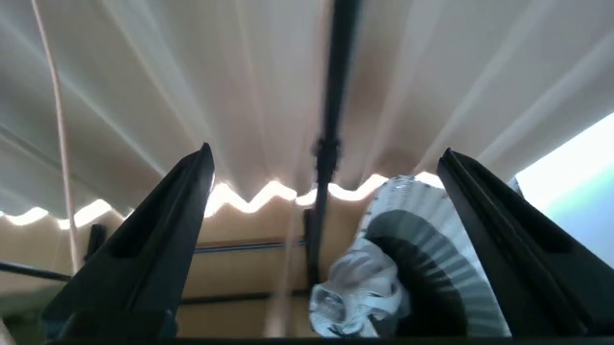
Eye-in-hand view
i need the depth for pixel [205, 104] 66.2 cm
Given pixel [341, 317] and pixel [236, 303], return the one farther from the camera. pixel [236, 303]
Distance from camera to pixel [157, 60]: does it exceed 100 cm? no
Is pixel [273, 97] in front of pixel [99, 19], as seen from the camera? no
